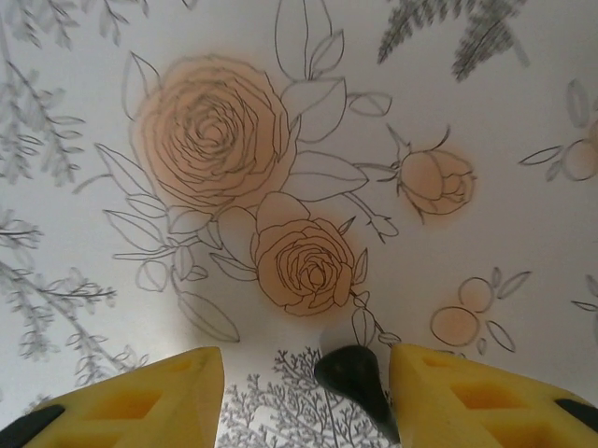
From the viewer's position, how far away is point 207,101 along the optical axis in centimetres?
9.2

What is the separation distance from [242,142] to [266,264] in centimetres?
3.3

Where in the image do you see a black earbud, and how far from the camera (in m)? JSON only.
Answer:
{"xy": [354, 374], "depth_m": 0.091}

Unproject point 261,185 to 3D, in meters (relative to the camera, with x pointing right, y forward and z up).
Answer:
(-0.010, 0.094, 0.010)

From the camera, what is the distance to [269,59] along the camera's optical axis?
90mm

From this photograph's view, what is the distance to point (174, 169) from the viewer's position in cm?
9.5

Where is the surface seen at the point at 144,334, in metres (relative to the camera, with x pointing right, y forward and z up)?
(-0.045, 0.103, -0.031)

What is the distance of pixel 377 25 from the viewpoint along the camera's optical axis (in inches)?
3.43

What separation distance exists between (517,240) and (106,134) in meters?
0.110

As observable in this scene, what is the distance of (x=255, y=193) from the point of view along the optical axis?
0.311 feet

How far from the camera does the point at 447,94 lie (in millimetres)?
89

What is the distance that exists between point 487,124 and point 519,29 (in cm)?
2.3

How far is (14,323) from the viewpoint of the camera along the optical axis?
10.4 centimetres

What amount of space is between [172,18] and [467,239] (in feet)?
0.305

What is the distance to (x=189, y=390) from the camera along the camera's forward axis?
0.070 metres
